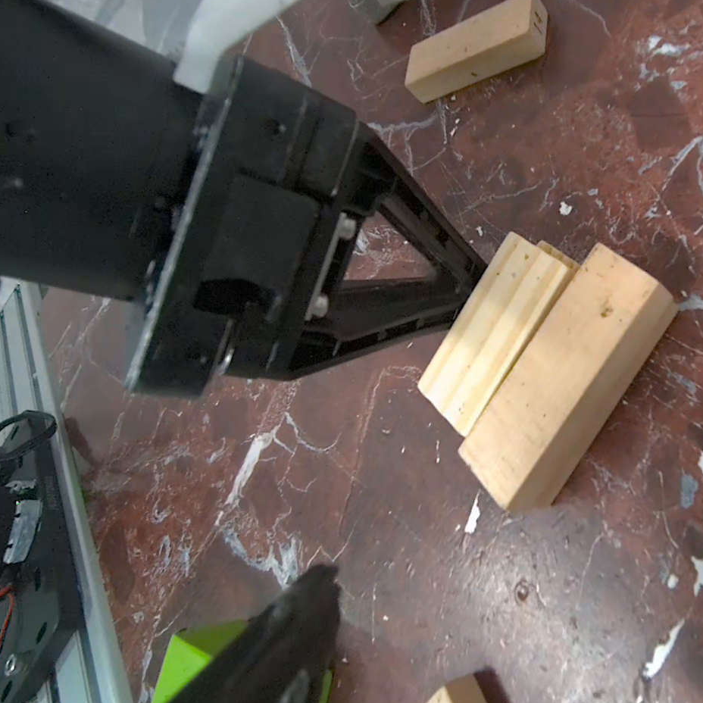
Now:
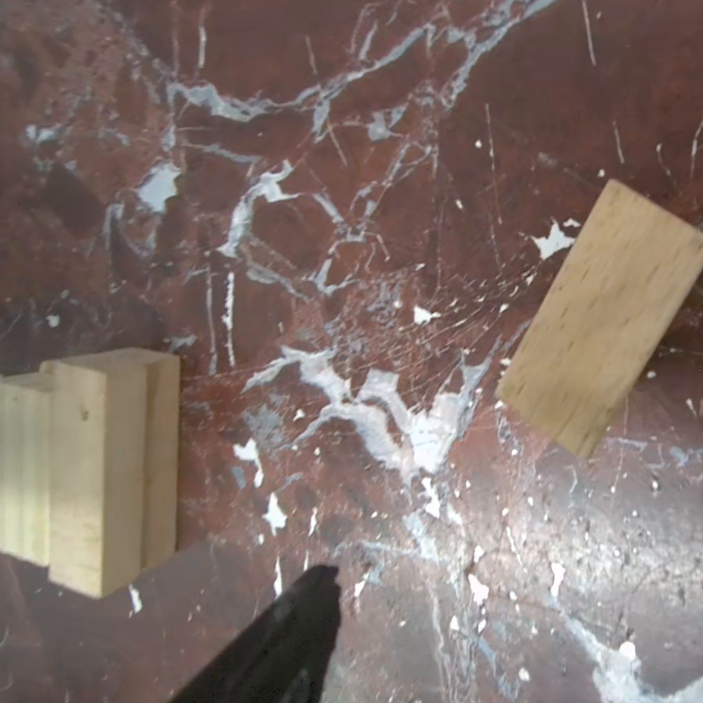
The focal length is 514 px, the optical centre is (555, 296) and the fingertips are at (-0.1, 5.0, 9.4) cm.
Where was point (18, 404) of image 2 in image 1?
[527, 262]
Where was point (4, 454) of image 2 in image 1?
[483, 300]
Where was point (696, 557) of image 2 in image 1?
out of view
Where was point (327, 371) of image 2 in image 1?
out of view
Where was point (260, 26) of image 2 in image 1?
out of view
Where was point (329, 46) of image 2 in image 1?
out of view
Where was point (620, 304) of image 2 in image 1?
out of view
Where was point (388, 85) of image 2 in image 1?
out of view
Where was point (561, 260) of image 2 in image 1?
out of view
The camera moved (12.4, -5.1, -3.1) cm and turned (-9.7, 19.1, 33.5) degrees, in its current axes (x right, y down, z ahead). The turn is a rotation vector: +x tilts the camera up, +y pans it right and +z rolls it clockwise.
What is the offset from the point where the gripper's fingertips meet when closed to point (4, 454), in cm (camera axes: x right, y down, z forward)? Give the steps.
In image 1: (483, 300)
Lens distortion: small
Without the rotation = (483, 300) rotated by (9.7, -19.1, -33.5) degrees = (292, 309)
Disparity in x = 292 − 4 = 288 px
Pixels from centre = 292 − 555 = -263 px
Depth = (focal length × move right − pixels from centre × move ahead) ÷ disparity = (514 × 12.4 − (-263) × (-3.1)) ÷ 288 = (6373.6 − 815.3) ÷ 288 = 5558.3 ÷ 288 = 19.3 cm
Right of the camera ≈ -20.8 cm
Down from the camera ≈ 5.5 cm
From the fingertips = (right, down, depth) − fingertips = (-20.8, 5.5, 19.3) − (-0.1, 5.0, 9.4) = (-20.7, 0.5, 9.9) cm
Would closing now pinch that exact spot? no
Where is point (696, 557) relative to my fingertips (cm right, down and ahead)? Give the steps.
In image 1: out of view, so can't triangulate
Depth ≈ 15.3 cm
Right of the camera ≈ 4.2 cm
Down from the camera ≈ 7.3 cm
From the fingertips = (right, down, depth) − fingertips = (4.2, 7.3, 15.3) − (-0.1, 5.0, 9.4) = (4.3, 2.3, 5.9) cm
Would closing now pinch that exact spot? no
